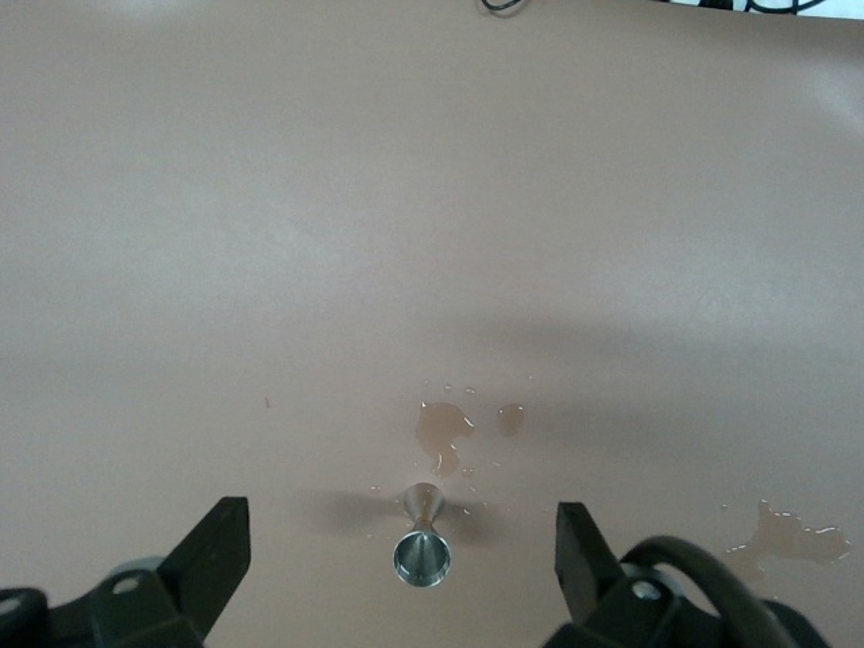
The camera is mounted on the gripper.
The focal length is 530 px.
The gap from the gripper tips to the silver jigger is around 30.7 centimetres.
